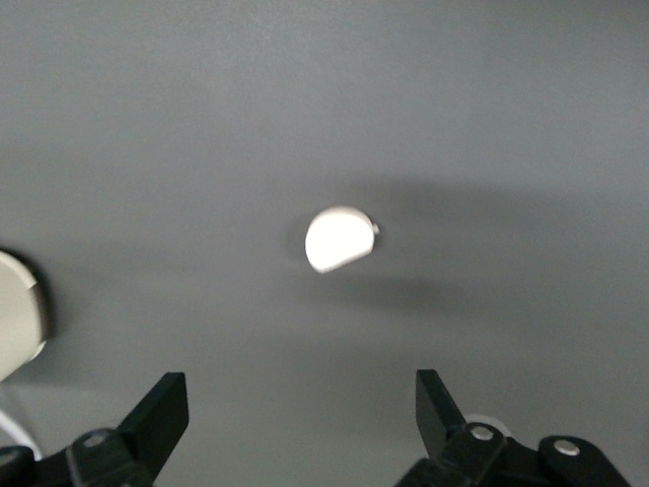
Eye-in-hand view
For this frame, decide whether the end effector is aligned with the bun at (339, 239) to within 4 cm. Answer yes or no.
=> no
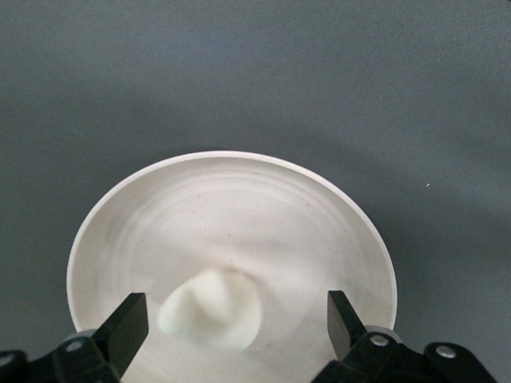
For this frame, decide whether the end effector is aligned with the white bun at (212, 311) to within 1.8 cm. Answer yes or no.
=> no
